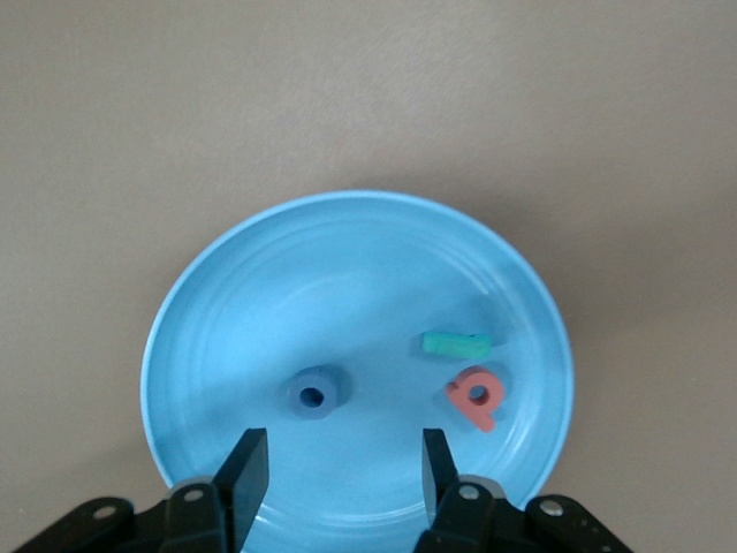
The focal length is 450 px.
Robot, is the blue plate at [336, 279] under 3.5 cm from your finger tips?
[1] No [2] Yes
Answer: [1] No
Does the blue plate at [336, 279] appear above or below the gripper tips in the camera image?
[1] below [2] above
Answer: [2] above
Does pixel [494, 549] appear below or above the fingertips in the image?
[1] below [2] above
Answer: [1] below
